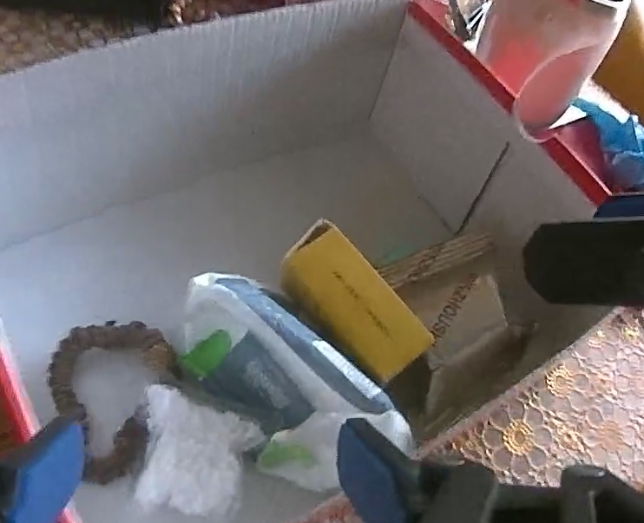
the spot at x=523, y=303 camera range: 0.342 metres
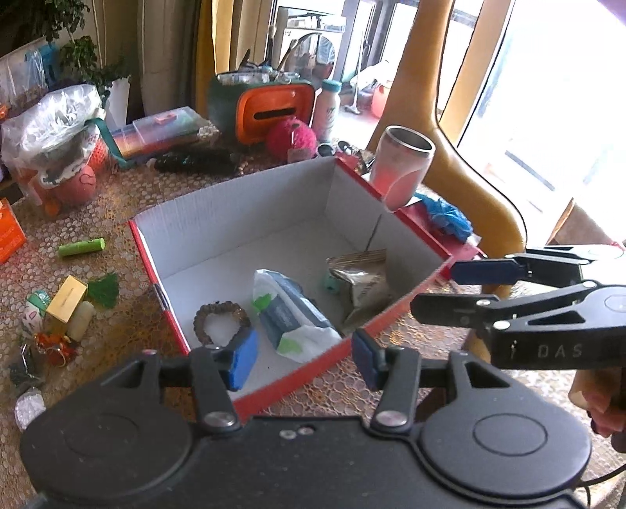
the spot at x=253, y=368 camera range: 0.291 metres
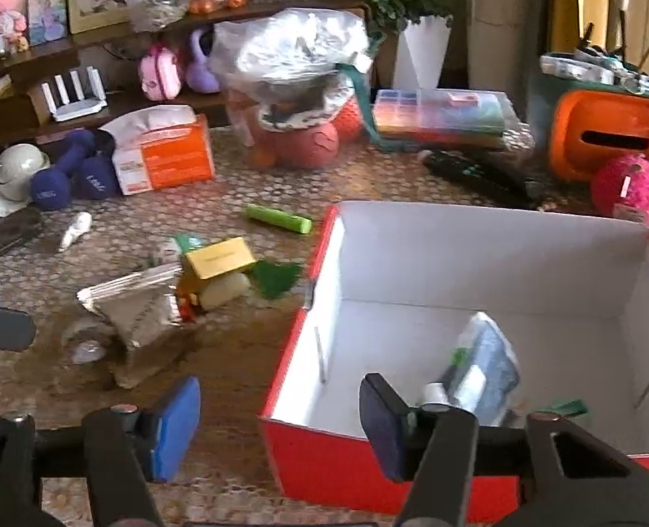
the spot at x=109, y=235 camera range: 0.590 metres
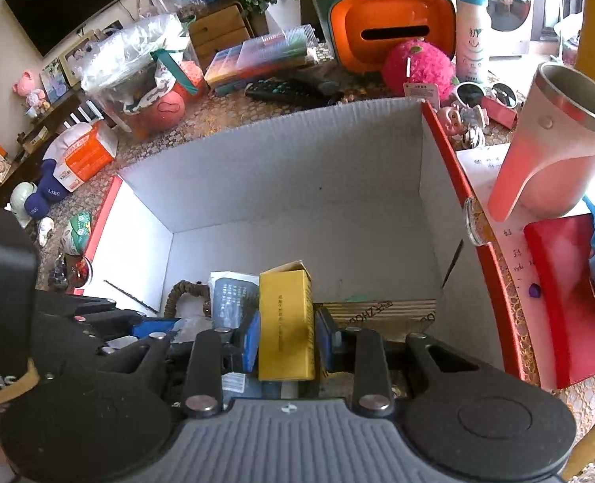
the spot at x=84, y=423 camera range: 0.040 metres
